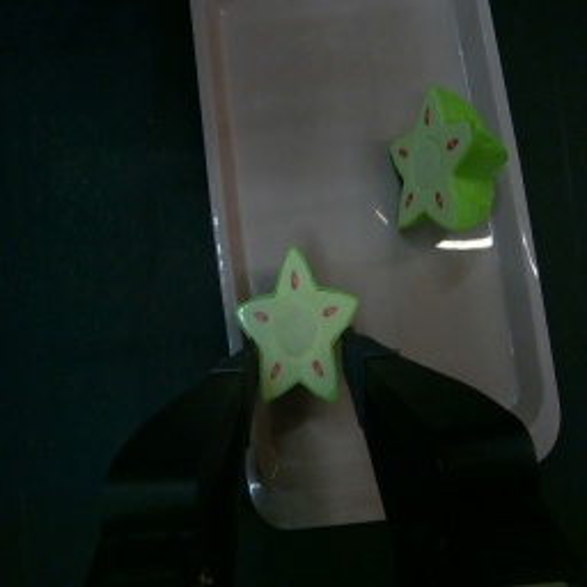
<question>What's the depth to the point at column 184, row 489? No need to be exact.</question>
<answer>3 inches</answer>
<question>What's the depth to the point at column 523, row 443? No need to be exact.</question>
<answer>3 inches</answer>
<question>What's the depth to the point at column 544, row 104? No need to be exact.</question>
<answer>7 inches</answer>
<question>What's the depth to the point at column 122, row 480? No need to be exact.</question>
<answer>3 inches</answer>
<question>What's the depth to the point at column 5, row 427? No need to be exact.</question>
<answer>6 inches</answer>
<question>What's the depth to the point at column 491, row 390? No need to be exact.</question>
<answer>7 inches</answer>
